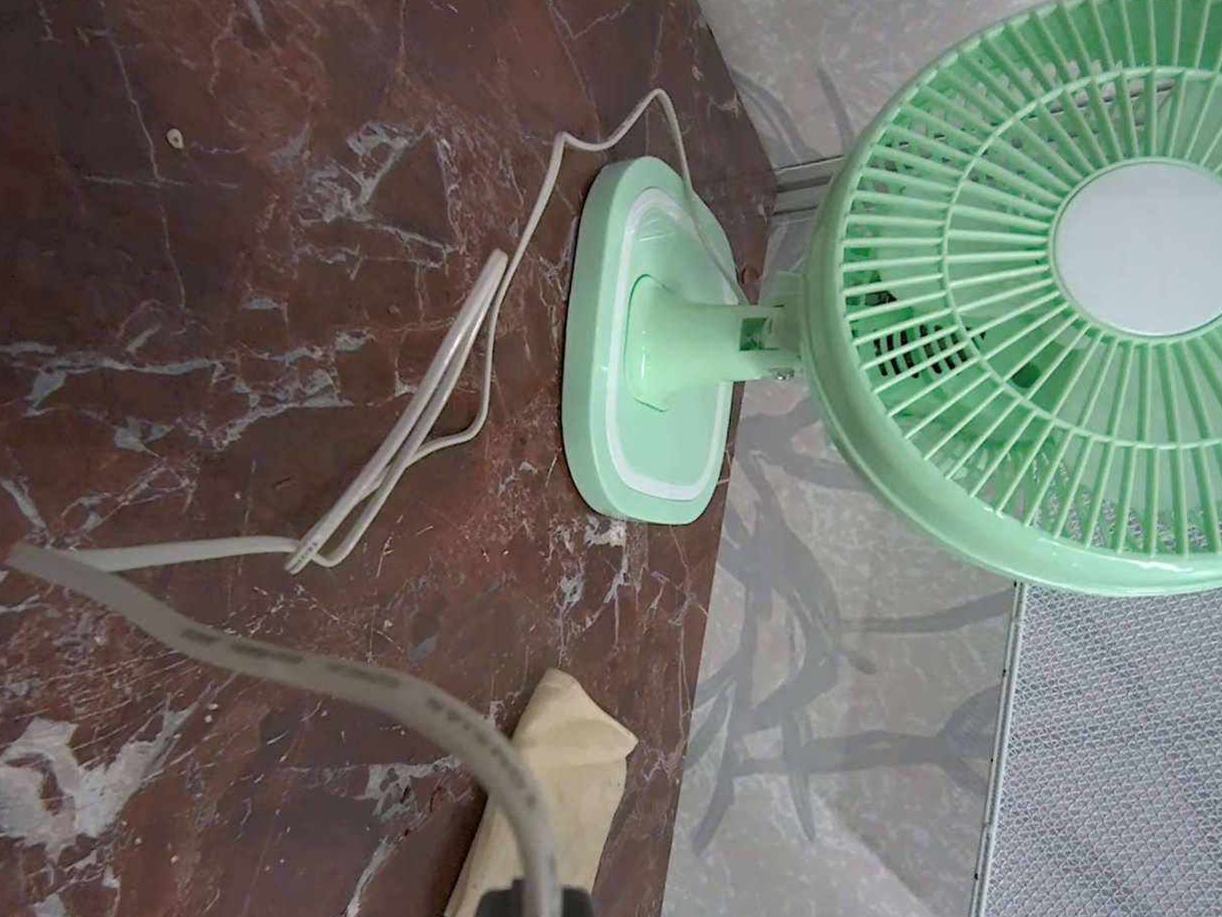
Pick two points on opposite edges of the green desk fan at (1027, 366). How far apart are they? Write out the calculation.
Actual size ≈ 21.0 cm
Edge pixels: (1011, 576), (1057, 2)
Apparent size = √((1057 - 1011)² + (576 - 2)²) = 576 px
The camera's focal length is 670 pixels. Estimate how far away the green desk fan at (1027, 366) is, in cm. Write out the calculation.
Distance from the camera = focal length · actual size / apparent size = 670 · 21.0 / 576 = 24.4 cm
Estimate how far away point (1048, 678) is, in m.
0.476
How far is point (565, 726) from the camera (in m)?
0.381
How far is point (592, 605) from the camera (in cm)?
41.3
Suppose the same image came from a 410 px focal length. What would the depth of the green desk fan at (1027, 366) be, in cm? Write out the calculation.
Distance from the camera = focal length · actual size / apparent size = 410 · 21.0 / 576 = 14.9 cm
